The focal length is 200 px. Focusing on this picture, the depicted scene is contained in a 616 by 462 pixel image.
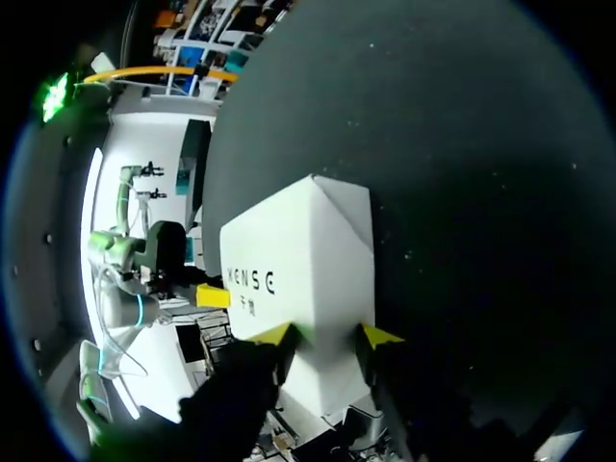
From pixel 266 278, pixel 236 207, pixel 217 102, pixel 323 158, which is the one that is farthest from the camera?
pixel 217 102

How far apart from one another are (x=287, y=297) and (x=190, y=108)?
12.241 feet

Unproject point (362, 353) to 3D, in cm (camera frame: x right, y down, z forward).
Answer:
(2.0, 5.3, 8.9)

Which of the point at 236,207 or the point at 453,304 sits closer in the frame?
the point at 453,304

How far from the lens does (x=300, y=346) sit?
10.1cm

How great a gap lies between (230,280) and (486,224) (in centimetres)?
22.1

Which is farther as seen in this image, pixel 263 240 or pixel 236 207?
pixel 236 207

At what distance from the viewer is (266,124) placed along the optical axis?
236 millimetres

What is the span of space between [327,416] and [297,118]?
25.3 centimetres

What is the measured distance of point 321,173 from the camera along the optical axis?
0.153m

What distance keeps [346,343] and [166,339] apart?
3.337 metres

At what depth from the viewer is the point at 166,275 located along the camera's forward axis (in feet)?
0.678

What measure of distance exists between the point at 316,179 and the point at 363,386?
0.414ft

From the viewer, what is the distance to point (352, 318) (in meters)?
0.102

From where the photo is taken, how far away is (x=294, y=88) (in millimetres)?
186

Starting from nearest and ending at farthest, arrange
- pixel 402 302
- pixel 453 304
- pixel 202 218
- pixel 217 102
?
1. pixel 453 304
2. pixel 402 302
3. pixel 202 218
4. pixel 217 102

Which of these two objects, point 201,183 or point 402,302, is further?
point 201,183

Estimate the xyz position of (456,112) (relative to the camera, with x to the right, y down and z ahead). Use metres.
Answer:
(0.072, -0.071, 0.071)

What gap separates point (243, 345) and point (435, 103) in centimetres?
15.9

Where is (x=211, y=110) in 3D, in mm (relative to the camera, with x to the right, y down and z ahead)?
(-1838, -2269, 2408)

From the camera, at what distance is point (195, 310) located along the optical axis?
145.0 cm

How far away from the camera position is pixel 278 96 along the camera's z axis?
0.214m

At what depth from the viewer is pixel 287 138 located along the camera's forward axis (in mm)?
193
